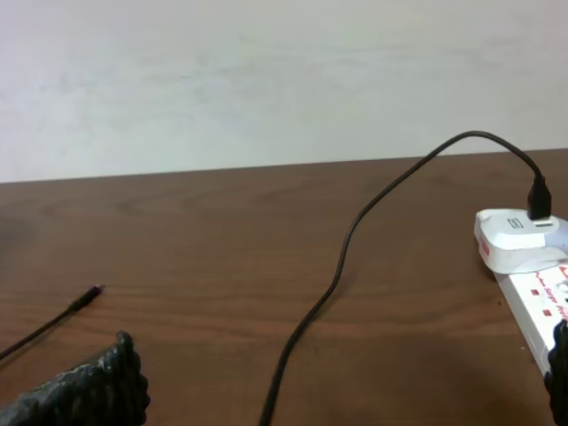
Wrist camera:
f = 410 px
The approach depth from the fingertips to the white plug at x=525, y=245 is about 211 millimeters.
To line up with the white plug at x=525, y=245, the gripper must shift right.
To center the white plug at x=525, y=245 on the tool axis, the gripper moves 144 millimeters to the right and 74 millimeters down.
